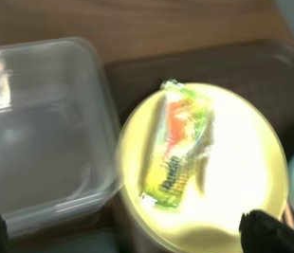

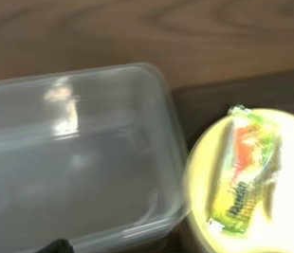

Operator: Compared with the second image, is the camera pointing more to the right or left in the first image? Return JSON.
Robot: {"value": "right"}
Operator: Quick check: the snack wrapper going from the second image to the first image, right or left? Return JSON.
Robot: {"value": "left"}
